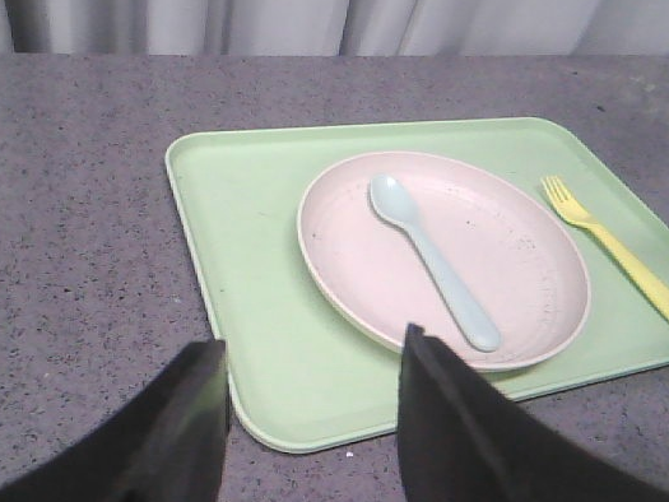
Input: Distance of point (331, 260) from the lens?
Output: I'd say 41.8 centimeters.
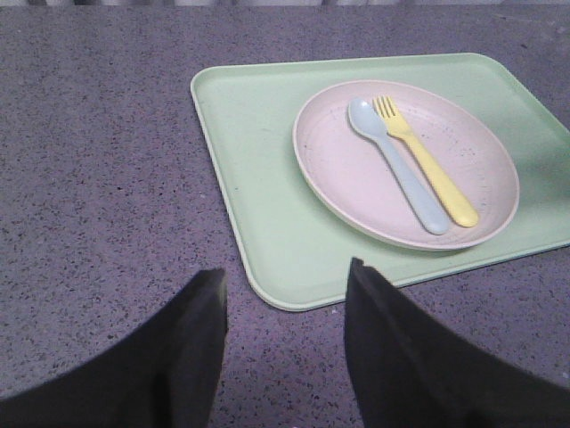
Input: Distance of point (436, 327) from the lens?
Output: I'd say 8.4 centimeters.
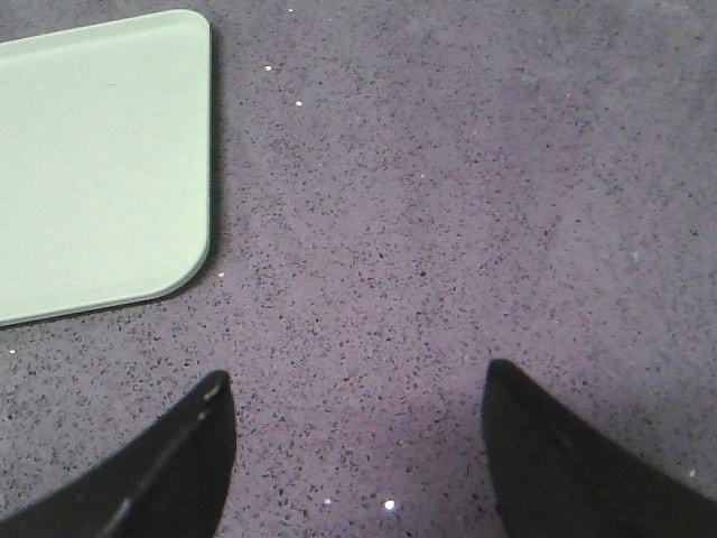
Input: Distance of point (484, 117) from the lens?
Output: I'd say 36.6 centimeters.
